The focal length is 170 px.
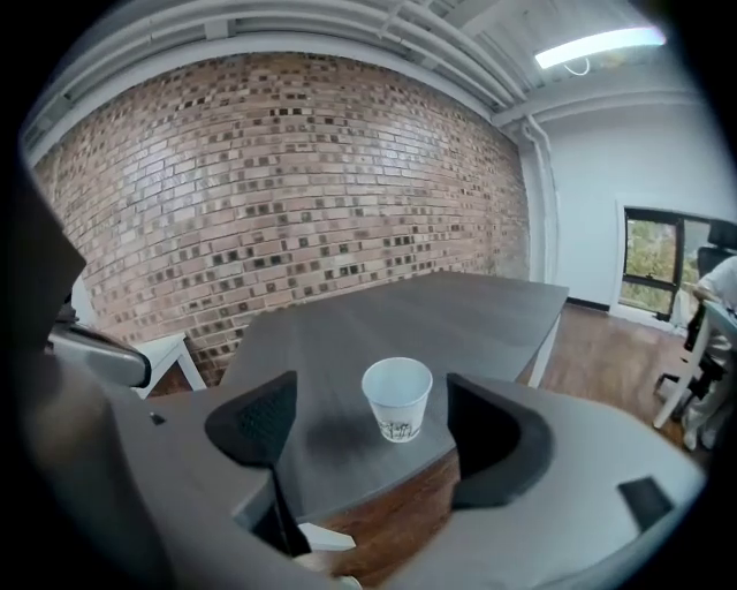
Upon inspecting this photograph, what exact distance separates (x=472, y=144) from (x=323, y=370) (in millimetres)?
1997

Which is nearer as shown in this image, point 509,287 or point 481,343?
point 481,343

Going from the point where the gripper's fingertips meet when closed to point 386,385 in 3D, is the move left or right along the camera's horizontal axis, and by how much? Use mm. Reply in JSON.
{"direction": "right", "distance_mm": 27}

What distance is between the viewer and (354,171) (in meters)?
0.806

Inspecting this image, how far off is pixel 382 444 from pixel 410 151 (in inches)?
52.70

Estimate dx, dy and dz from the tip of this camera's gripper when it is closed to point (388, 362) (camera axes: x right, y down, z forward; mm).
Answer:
(29, 34, 95)

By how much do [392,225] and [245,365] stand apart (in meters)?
0.931

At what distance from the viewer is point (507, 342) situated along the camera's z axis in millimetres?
305

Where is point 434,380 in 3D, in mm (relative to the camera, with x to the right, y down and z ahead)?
(107, 148, 259)

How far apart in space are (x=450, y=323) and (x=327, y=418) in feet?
1.217

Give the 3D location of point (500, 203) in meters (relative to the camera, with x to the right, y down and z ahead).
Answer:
(1.356, -0.920, 1.442)

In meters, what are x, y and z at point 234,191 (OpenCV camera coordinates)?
(-0.605, -0.444, 0.590)

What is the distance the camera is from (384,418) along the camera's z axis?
153 millimetres

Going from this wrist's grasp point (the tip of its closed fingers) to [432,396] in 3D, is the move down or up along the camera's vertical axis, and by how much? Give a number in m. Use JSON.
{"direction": "down", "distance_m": 0.105}

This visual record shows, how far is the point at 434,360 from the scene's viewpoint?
1.013 feet

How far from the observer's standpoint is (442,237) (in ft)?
3.750

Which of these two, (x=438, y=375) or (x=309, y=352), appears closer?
(x=438, y=375)

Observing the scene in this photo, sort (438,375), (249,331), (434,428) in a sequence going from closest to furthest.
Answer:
(434,428) → (438,375) → (249,331)

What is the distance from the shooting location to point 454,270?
124.7cm

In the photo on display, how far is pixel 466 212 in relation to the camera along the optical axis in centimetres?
121.9

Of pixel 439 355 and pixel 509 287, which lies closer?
pixel 439 355

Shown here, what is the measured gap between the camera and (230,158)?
21.38 inches

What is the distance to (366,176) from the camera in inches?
33.04

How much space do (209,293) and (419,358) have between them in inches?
35.01

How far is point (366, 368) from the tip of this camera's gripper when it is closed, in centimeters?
23.2

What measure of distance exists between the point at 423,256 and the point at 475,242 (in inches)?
24.46

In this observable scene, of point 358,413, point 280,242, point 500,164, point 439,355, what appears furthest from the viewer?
point 500,164
